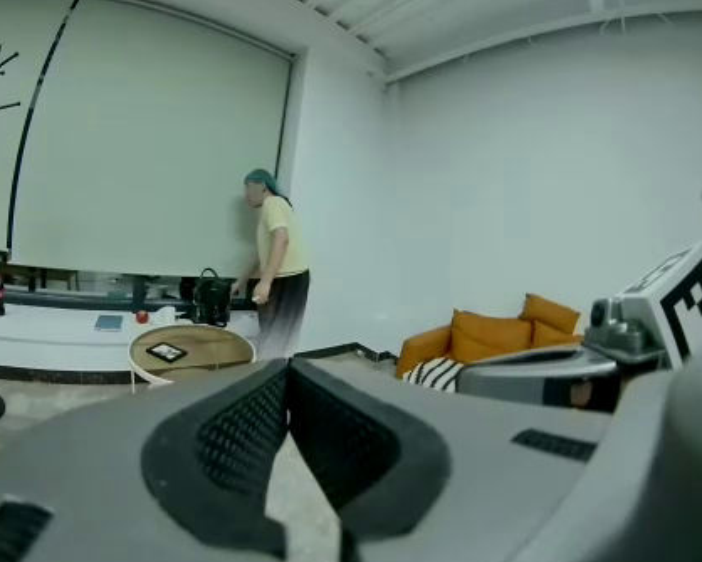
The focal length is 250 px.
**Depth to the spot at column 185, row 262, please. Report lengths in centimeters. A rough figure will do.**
Depth: 144 cm.

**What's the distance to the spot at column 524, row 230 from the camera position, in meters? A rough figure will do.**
About 1.69 m.

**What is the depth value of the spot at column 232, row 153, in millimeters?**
It's about 1491 mm away.

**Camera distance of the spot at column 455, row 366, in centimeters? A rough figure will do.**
Its depth is about 153 cm.

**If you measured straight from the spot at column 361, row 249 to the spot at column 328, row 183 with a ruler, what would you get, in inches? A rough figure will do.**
It's about 27 in.

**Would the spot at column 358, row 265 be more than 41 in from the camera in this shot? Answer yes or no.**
yes

